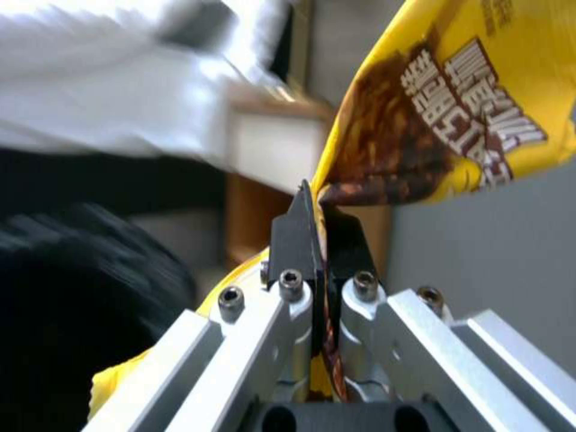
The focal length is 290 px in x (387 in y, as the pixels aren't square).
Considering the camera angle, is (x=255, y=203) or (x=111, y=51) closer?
(x=111, y=51)

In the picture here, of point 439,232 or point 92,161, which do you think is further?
point 439,232

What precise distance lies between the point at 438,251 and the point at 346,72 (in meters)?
0.518

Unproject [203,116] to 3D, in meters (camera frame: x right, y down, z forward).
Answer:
(-0.233, -0.212, 0.809)

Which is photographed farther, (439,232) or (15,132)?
(439,232)

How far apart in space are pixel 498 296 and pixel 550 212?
0.195 m

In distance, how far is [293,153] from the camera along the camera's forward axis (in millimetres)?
720

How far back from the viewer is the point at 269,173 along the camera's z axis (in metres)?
0.798

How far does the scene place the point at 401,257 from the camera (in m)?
0.922

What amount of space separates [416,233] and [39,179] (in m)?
0.959

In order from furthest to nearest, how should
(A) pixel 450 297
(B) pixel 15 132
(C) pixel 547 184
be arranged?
(A) pixel 450 297
(C) pixel 547 184
(B) pixel 15 132

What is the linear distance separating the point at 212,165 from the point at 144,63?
28.0cm

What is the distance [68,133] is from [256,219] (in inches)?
22.00

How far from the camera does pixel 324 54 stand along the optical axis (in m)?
1.023

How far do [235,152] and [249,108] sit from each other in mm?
123

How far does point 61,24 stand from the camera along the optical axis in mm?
553

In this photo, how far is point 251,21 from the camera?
0.962 meters

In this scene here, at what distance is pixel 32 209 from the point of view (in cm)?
61.6

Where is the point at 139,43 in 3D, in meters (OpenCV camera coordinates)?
(-0.339, -0.301, 0.663)

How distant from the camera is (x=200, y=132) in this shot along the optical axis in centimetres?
80.5

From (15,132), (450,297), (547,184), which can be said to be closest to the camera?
(15,132)

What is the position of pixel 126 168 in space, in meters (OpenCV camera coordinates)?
(-0.401, -0.094, 0.727)

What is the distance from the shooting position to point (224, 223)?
99.3 centimetres
